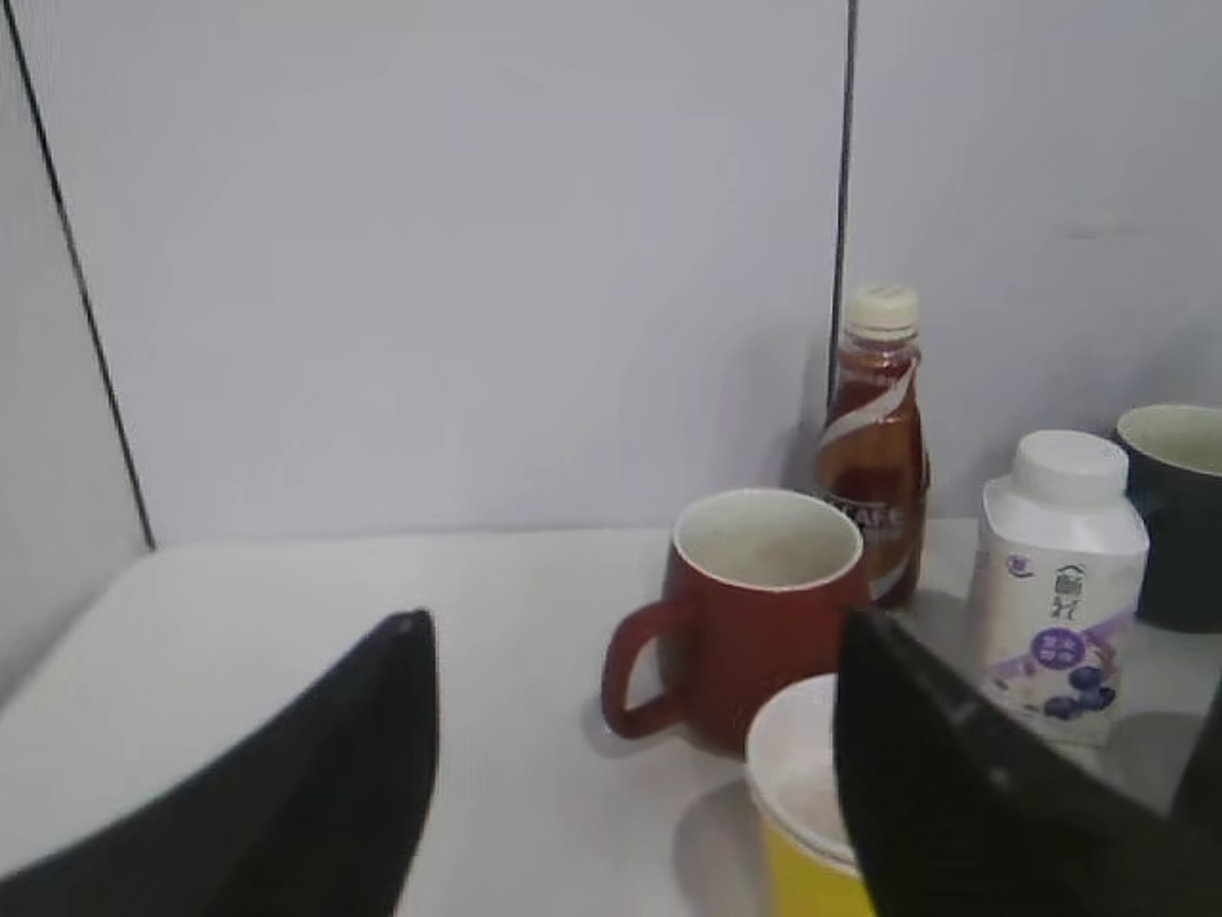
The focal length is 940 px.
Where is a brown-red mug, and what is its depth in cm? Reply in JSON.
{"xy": [745, 612], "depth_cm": 35.3}
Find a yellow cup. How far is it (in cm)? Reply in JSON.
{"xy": [814, 803], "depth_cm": 27.6}
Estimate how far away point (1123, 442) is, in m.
0.460
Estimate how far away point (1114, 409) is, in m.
0.543
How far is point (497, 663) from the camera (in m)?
0.437
